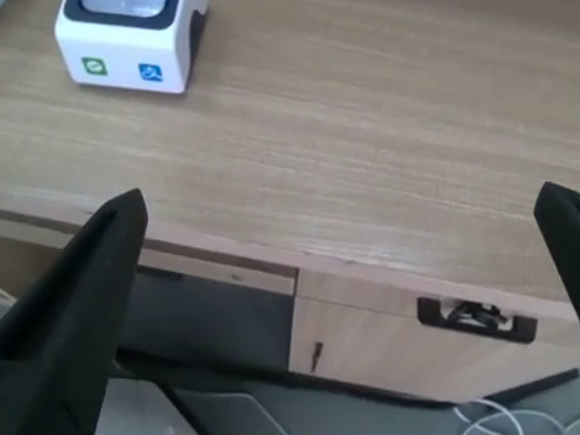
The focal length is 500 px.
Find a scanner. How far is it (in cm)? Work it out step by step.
Pixel: (130, 17)
Edges: (59, 12), (204, 27)
Size in pixels = √((204 - 59)² + (27 - 12)²) = 146 px
Actual size ≈ 11.4 cm
Distance = focal length × actual size / size in pixels = 500 × 11.4 / 146 = 39.0 cm
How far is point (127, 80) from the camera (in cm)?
39.7
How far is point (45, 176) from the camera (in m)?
0.37
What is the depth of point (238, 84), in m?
0.42
